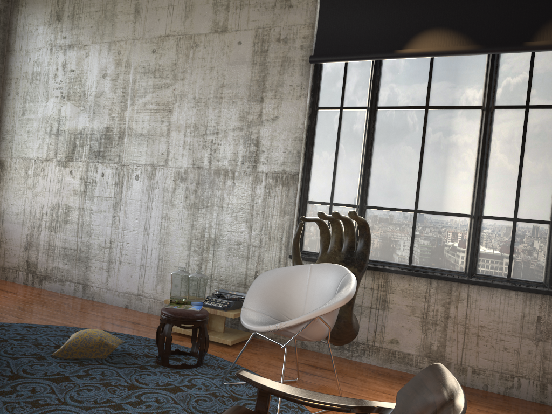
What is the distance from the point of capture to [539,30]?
423cm

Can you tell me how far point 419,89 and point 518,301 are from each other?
7.33ft

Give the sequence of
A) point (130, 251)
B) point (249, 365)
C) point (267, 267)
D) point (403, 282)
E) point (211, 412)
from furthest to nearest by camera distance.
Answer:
point (130, 251) > point (267, 267) > point (403, 282) > point (249, 365) > point (211, 412)

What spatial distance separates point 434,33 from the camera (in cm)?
463

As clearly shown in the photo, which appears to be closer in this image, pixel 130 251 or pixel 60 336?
pixel 60 336

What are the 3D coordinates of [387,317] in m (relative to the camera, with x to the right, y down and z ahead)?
(1.10, 0.94, 4.73)

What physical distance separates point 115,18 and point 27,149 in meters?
2.36

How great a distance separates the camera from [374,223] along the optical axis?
493 cm

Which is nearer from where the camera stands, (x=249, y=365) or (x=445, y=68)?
(x=249, y=365)

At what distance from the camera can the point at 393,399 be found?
383cm

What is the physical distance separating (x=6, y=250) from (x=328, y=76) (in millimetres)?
5443

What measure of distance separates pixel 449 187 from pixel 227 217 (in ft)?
8.07

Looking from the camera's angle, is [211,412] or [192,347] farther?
[192,347]

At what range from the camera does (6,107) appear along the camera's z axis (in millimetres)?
7379

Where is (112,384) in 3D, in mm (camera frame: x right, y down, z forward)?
(-1198, 1188, 3512)

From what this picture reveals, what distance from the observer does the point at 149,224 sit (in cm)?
607

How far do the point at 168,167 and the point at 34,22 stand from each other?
347cm

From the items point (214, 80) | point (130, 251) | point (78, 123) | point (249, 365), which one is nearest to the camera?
point (249, 365)

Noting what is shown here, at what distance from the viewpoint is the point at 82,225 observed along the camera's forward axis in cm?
657

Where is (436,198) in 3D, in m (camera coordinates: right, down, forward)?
(1.58, -0.24, 4.68)

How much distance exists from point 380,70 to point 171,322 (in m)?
3.27

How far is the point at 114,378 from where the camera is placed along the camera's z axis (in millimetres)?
3635

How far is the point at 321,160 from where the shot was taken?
5215 millimetres
